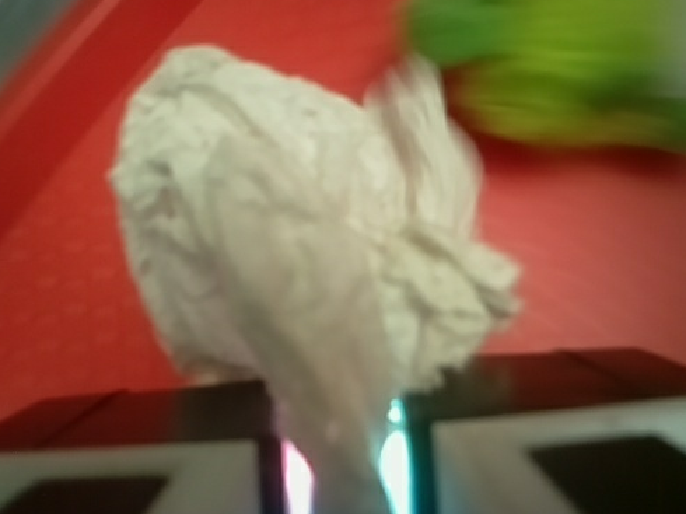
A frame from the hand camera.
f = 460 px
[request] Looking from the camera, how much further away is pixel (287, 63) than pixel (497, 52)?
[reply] about 2.8 cm
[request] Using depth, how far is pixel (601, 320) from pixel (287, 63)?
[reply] about 10.0 cm
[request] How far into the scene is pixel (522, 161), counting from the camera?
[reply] about 11.2 cm
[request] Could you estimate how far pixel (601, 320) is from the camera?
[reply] about 10.5 cm
